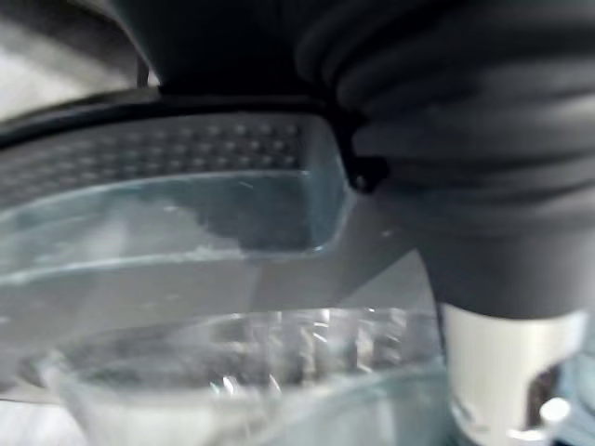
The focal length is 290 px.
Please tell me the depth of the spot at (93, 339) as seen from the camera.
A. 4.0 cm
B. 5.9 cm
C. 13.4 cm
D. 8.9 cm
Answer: C
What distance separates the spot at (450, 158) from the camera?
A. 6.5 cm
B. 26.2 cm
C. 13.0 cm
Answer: A
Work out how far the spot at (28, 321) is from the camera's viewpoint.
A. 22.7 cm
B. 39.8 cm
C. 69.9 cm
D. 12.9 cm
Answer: D
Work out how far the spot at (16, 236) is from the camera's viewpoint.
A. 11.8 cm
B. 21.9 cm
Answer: A
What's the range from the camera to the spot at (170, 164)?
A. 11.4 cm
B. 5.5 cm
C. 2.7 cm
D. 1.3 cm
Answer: A
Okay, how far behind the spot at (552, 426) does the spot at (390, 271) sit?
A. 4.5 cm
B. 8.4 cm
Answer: A
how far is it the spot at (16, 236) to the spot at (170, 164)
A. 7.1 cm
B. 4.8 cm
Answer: A
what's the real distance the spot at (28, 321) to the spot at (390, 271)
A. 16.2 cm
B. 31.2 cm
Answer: A
